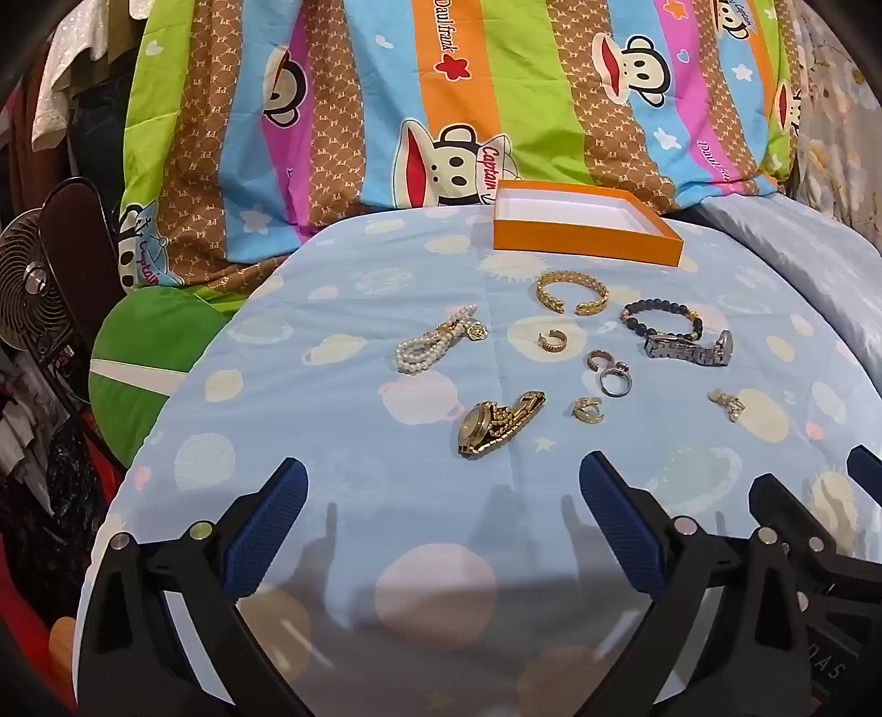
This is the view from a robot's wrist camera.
Operator: the gold watch near (499, 422) vs the gold cuff near (572, 293), which is further away
Use a full sentence.
Robot: Of the gold watch near (499, 422) and the gold cuff near (572, 293), the camera is farther from the gold cuff.
Operator: How far is the striped cartoon-monkey quilt near (441, 111) from the light-blue patterned sheet near (331, 419)? [cm] Use a full sentence.
Robot: The light-blue patterned sheet near (331, 419) lies at a distance from the striped cartoon-monkey quilt near (441, 111) of about 53.6 cm.
Operator: How broad is the gold watch near (499, 422)? [cm] Use a full sentence.
Robot: For the gold watch near (499, 422), the width is 2.1 cm.
